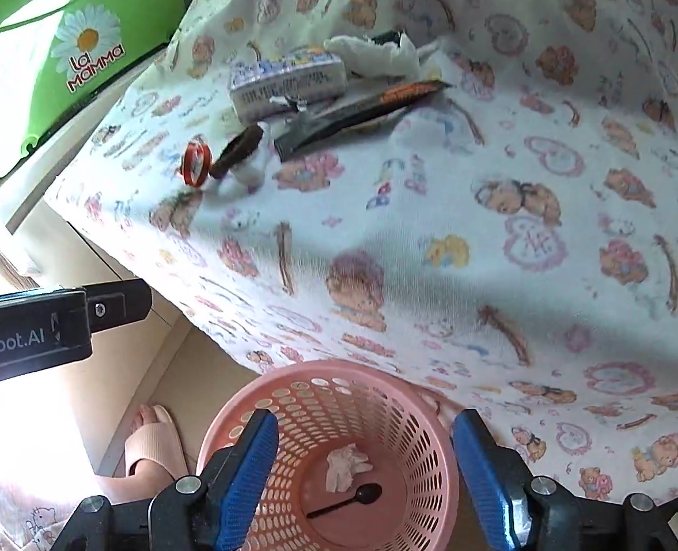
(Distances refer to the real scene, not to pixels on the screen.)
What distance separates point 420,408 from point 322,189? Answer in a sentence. The direct distance between point 420,408 and point 322,189 works out to 21.9 cm.
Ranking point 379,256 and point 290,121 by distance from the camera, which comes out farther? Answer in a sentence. In this photo, of point 379,256 and point 290,121, the more distant one is point 290,121.
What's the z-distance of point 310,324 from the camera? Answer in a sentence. The estimated depth of point 310,324 from the camera is 20.2 cm.
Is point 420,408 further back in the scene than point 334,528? No
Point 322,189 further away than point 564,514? Yes
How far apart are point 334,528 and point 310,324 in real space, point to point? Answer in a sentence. Point 310,324 lies at a distance from point 334,528 of about 38.7 cm.
